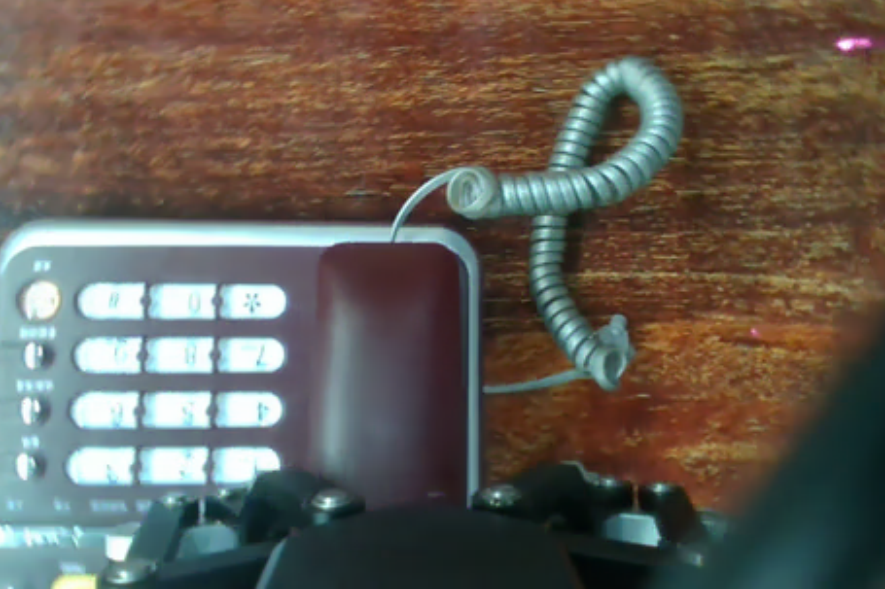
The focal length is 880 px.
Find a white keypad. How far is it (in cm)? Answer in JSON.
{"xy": [109, 300], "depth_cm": 29.5}
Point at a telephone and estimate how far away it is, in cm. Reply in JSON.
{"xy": [222, 352], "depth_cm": 29.5}
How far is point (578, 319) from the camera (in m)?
0.320
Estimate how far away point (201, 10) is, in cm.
32.3
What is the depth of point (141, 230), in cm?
29.9
